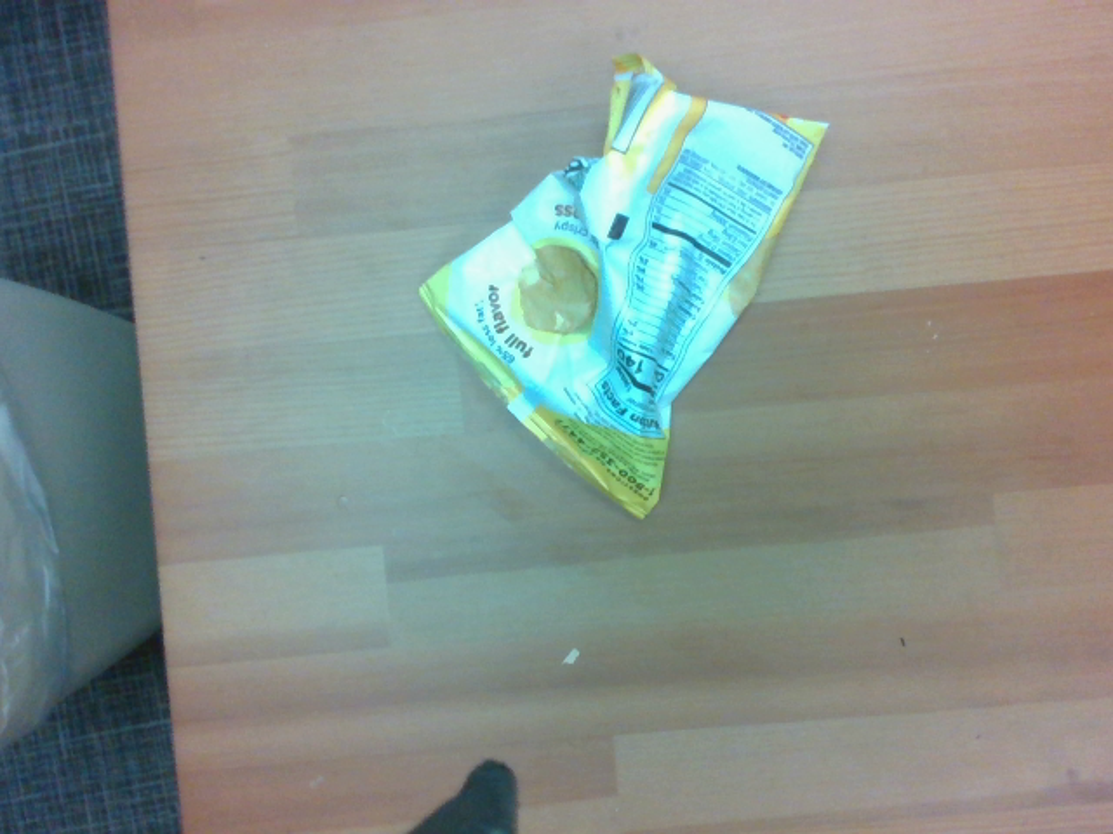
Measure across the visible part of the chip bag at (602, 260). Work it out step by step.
Real span ≈ 13.6 cm
Edge pixels: (524, 425), (682, 93)
Span in pixels = sqrt((682 - 524)^2 + (425 - 93)^2) = 368 px
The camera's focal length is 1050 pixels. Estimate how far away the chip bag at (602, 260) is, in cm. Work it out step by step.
Distance from the camera = focal length * real span / span in pixels = 1050 * 13.6 / 368 = 38.8 cm
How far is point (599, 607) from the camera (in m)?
0.418
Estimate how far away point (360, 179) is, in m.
0.421
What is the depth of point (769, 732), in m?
0.416
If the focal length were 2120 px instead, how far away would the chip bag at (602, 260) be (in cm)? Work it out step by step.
Distance from the camera = focal length * real span / span in pixels = 2120 * 13.6 / 368 = 78.3 cm
